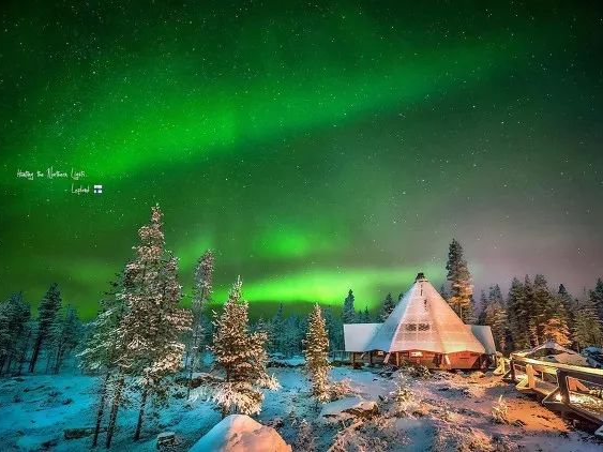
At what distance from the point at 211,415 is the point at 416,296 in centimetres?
2605

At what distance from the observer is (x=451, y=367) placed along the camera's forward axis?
3382cm

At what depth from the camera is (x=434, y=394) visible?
20603mm

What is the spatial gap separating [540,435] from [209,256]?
40.6m

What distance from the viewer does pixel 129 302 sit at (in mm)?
21654

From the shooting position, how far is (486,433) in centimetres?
1174

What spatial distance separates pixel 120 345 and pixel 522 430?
22059mm

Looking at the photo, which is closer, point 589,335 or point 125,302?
point 125,302

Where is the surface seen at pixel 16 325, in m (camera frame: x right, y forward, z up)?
(-50.79, 58.90, -17.82)

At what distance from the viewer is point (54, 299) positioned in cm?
6151

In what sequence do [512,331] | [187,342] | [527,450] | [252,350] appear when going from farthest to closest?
[512,331], [187,342], [252,350], [527,450]

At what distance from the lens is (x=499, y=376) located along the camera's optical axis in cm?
2587

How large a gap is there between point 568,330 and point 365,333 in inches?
1605

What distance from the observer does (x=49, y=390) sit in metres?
45.7

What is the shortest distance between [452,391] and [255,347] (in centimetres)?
1309

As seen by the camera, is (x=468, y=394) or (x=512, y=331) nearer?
(x=468, y=394)

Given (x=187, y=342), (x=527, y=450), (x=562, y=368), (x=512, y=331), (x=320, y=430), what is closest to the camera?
(x=527, y=450)

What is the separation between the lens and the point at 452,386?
2304 centimetres

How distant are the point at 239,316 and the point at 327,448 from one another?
28.6 feet

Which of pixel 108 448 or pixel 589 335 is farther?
pixel 589 335

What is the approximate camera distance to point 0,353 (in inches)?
2062

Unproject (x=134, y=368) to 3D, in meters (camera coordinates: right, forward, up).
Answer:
(-10.63, 20.97, -9.15)

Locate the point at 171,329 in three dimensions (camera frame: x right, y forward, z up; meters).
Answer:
(-8.74, 22.23, -7.03)
